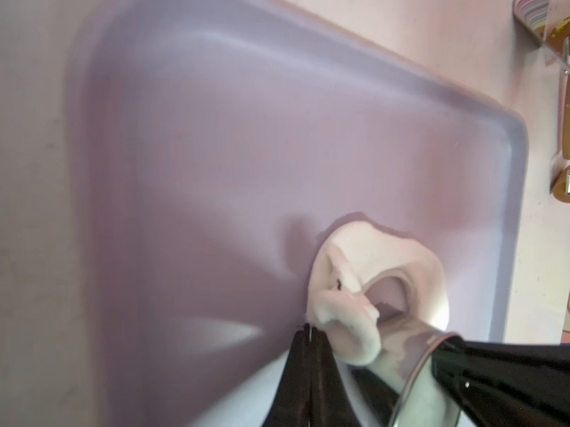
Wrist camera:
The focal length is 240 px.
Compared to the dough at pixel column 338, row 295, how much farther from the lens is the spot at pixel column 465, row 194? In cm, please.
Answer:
about 5.4cm
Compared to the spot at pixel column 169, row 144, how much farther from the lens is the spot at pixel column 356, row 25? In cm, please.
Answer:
about 2.2cm
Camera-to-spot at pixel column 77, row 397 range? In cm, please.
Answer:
about 7.1cm
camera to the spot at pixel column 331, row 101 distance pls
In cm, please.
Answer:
about 9.3cm
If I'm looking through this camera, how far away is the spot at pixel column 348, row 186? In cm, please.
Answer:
about 10.3cm
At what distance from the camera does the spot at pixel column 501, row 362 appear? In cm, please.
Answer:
about 10.1cm
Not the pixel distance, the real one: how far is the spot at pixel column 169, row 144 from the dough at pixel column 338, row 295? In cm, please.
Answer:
about 7.9cm
